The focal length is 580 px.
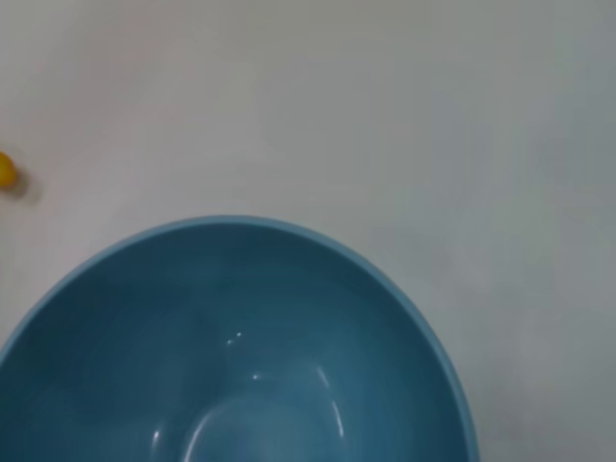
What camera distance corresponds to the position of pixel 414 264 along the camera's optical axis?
0.899 feet

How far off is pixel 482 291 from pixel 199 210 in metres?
0.140

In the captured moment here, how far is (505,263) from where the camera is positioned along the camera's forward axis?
27.0 cm

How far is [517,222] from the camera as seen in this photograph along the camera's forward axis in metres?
0.271

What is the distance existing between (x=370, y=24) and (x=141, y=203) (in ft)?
0.480

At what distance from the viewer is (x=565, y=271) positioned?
26.7 cm

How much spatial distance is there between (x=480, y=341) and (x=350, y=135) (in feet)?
0.377

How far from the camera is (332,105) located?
0.291 meters

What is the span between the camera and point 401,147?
28.4 centimetres

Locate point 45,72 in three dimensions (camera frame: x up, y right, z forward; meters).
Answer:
(0.083, -0.139, 0.305)

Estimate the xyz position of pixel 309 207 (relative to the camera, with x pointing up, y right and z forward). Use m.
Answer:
(0.012, -0.002, 0.281)

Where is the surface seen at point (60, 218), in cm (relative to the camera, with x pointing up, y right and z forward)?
(0.7, -12.7, 29.4)

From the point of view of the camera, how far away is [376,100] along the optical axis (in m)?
0.289

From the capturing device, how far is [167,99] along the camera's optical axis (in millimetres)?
300

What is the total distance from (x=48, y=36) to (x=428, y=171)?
210 millimetres

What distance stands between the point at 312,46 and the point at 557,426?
0.211m

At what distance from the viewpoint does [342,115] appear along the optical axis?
290mm

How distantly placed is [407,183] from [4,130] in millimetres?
208
